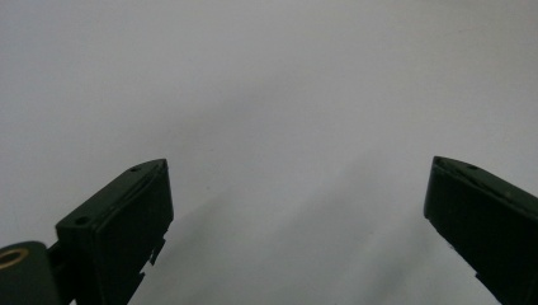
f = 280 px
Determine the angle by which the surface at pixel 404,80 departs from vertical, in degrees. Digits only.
90

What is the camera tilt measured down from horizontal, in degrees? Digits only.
58

